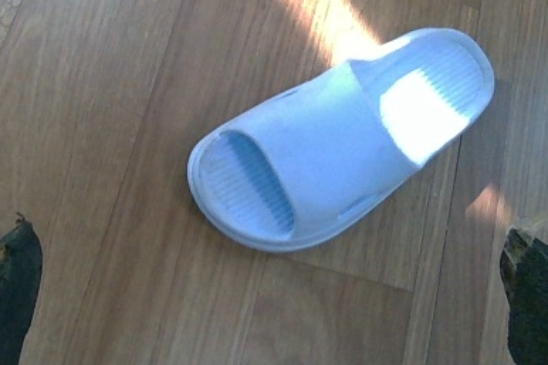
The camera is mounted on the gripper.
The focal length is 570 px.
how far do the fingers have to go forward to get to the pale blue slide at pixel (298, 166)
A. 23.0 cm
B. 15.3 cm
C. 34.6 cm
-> A
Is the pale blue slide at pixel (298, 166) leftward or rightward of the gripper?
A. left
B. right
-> B
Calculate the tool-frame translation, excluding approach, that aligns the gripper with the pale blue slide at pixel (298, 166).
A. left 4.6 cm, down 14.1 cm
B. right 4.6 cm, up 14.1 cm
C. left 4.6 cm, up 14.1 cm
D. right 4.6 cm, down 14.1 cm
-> D
